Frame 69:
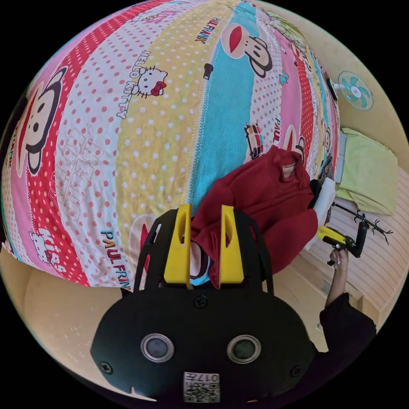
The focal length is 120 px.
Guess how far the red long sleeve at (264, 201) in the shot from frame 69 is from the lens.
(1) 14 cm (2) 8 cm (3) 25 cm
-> 3
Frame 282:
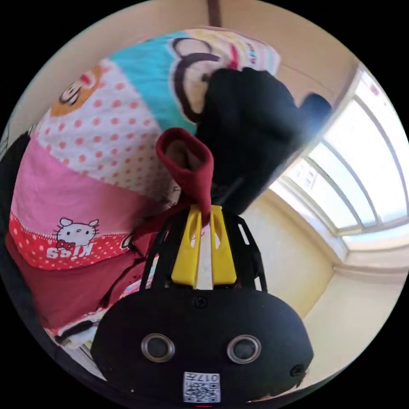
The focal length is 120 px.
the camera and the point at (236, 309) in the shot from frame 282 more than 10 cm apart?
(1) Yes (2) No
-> 2
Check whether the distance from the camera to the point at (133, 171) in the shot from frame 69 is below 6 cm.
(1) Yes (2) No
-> 2
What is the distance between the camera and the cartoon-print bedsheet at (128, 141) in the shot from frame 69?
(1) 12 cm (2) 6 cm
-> 1
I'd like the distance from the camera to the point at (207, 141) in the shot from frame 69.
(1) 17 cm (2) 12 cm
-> 1
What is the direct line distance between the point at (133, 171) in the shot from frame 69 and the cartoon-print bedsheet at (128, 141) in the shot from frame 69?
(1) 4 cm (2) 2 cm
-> 1
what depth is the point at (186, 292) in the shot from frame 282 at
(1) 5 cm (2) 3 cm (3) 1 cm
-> 1
